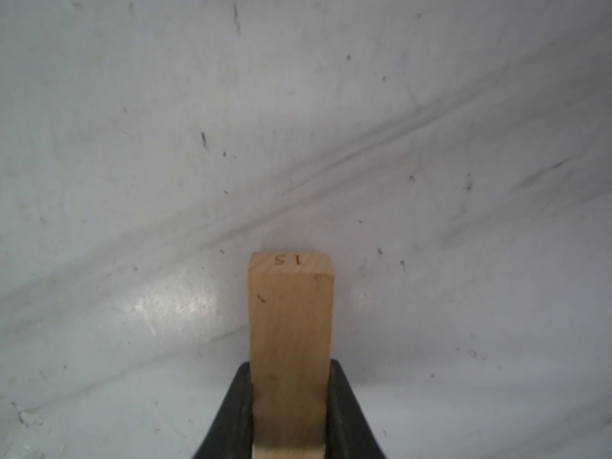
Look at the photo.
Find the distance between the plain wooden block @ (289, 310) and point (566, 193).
It's about 9.5 cm.
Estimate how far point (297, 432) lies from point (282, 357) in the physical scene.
That's roughly 2.5 cm.
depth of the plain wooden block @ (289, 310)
7.3 cm from the camera.
